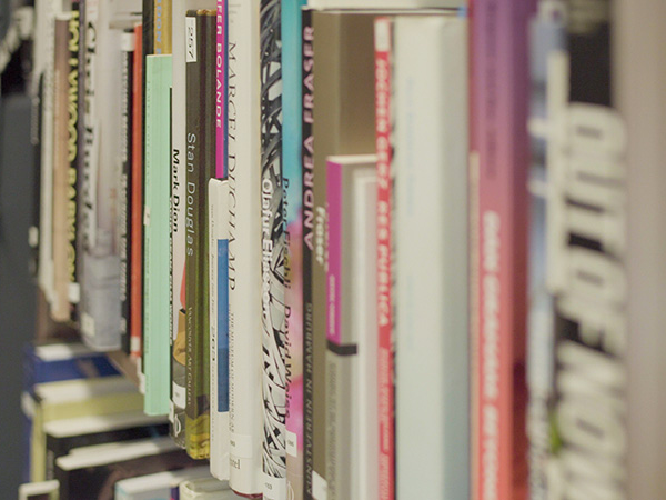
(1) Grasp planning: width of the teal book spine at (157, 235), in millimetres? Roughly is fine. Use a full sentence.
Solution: Edge to edge, the teal book spine at (157, 235) spans 16 mm.
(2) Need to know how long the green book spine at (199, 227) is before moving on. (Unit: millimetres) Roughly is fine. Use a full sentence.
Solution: The maximum extent of the green book spine at (199, 227) is roughly 269 mm.
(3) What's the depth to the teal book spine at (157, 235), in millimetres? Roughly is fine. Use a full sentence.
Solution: The teal book spine at (157, 235) lies at roughly 910 mm from the camera.
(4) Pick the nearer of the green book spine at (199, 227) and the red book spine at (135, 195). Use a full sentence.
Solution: Between the green book spine at (199, 227) and the red book spine at (135, 195), the one more in the foreground is the green book spine.
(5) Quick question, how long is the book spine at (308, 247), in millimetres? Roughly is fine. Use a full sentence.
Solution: The physical length of the book spine at (308, 247) comes to roughly 249 mm.
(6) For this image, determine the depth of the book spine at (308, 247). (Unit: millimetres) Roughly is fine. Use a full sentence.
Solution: The scene depth at the book spine at (308, 247) is 682 mm.
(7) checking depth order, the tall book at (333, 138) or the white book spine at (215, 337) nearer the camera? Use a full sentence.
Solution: Of the tall book at (333, 138) and the white book spine at (215, 337), the camera is closer to the tall book.
